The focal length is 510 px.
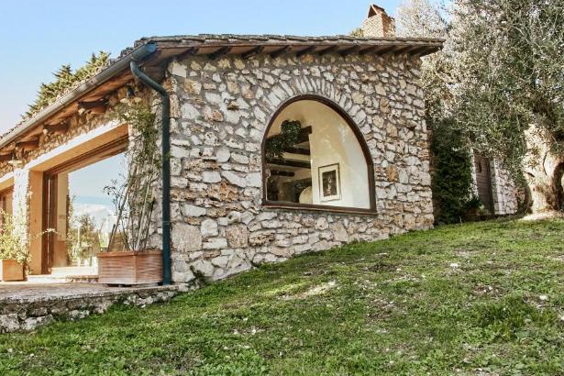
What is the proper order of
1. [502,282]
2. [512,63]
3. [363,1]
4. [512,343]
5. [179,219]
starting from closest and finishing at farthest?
[512,343]
[502,282]
[179,219]
[512,63]
[363,1]

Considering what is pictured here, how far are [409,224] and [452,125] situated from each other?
9.17ft

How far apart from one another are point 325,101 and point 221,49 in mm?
2154

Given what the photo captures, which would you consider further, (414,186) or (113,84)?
(414,186)

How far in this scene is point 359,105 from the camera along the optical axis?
875 centimetres

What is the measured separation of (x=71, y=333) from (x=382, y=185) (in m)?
6.02

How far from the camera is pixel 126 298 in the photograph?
525 cm

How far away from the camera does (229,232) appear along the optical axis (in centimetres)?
653

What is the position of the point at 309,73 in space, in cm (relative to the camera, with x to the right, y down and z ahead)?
(40, -178, 802)

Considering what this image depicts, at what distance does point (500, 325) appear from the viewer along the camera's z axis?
12.9 ft

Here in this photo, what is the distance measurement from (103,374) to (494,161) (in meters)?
12.5

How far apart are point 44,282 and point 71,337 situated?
13.0 feet

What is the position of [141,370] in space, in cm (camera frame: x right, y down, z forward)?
(-96, 124, 336)

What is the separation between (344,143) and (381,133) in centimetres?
64

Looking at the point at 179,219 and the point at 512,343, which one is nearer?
the point at 512,343

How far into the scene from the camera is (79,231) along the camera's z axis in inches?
361

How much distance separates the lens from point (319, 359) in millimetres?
3528

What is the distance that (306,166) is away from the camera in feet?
31.6

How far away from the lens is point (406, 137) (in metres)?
9.51

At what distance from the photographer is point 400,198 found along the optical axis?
9.19 meters

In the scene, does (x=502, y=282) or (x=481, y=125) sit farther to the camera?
(x=481, y=125)

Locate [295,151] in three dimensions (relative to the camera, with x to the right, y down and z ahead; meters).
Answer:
(0.23, -0.68, 9.59)

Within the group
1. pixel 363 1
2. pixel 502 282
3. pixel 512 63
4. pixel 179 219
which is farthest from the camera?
pixel 363 1
